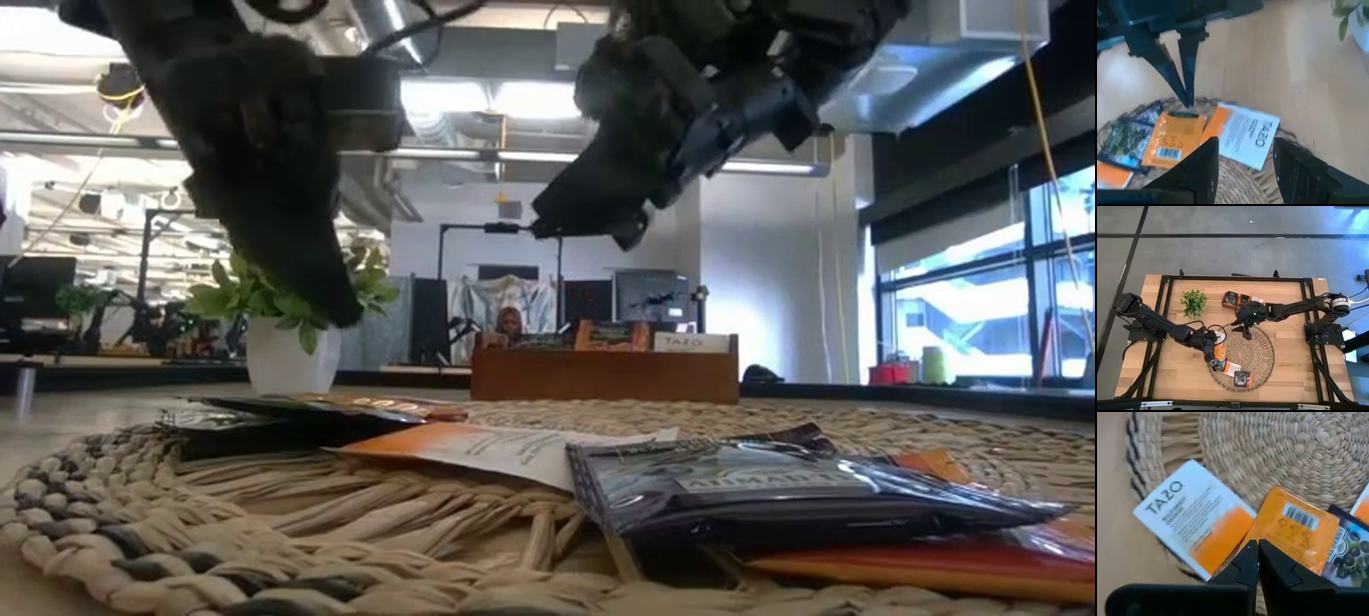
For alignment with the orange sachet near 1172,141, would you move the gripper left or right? Left.
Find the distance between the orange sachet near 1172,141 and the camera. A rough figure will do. 261 mm.
